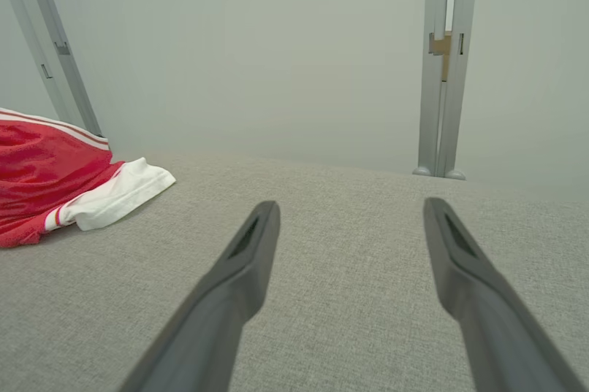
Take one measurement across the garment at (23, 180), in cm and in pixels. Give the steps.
True span ≈ 14.3 cm
Edge pixels: (7, 247), (40, 117)
Span in pixels = √((40 - 7)² + (247 - 117)²) = 134 px
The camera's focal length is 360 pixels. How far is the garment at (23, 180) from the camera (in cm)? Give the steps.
Depth = focal length × true span / span in pixels = 360 × 14.3 / 134 = 38.4 cm
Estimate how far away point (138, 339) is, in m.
0.251
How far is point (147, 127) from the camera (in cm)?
101.4
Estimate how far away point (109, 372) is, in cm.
23.1
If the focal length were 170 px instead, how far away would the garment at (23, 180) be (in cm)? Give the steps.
Depth = focal length × true span / span in pixels = 170 × 14.3 / 134 = 18.1 cm
